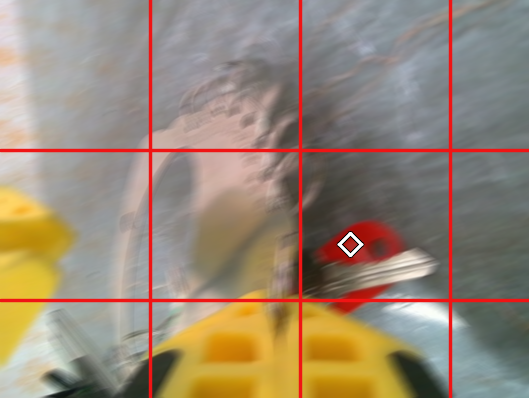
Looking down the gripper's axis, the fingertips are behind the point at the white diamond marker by 1.0 inches.
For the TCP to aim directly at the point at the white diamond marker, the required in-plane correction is 0.9 inches right and 0.2 inches up.
